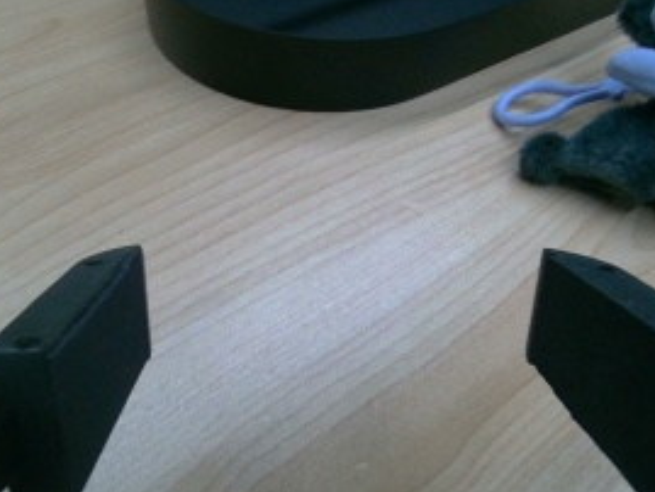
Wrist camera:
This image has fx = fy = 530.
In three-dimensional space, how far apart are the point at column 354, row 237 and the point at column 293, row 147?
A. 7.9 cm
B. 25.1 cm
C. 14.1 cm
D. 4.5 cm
D.
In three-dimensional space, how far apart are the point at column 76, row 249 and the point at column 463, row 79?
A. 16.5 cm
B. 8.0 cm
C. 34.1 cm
A.
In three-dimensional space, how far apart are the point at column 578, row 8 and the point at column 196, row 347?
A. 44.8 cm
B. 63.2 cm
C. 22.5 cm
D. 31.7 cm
C.
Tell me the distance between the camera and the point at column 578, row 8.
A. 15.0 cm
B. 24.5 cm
B.
